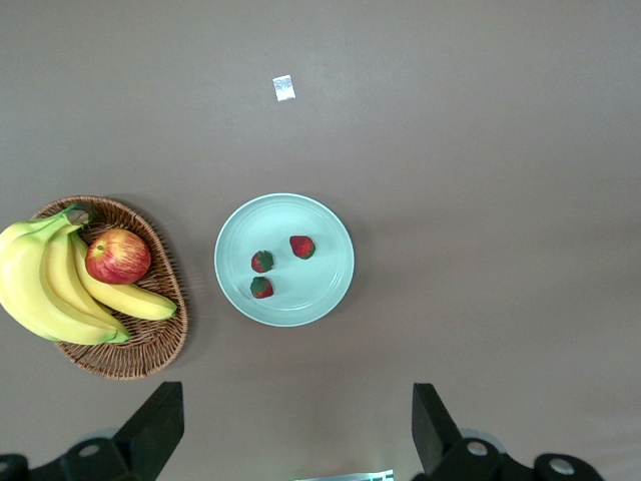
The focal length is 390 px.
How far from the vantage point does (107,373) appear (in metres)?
0.58

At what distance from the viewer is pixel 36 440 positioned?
638mm

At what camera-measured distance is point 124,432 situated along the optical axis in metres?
0.12

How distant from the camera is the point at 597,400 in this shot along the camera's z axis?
0.64 m

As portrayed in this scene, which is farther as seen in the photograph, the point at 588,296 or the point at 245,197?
the point at 588,296

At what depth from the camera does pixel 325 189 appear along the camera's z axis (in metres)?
0.55

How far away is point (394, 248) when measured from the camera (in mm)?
574

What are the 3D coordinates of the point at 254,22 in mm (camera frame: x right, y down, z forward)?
(-89, -287, 497)

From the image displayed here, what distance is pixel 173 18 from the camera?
1.621ft

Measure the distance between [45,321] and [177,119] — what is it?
0.996 ft

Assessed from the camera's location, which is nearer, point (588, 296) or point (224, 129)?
point (224, 129)

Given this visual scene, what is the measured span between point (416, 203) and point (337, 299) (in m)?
0.18

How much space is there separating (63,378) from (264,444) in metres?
0.34

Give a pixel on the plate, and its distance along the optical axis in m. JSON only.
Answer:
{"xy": [250, 225], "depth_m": 0.556}

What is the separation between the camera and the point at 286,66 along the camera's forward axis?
1.676 ft

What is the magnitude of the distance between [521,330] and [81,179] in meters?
0.69

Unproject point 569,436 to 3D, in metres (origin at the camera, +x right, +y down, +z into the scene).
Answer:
(0.420, 0.327, 0.657)
